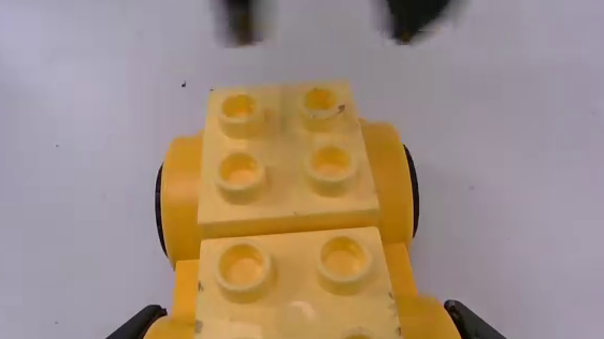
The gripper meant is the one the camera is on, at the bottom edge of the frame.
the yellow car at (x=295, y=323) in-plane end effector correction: Left: 0.1 cm / up: 2.5 cm.
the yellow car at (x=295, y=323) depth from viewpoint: 6.3 cm.
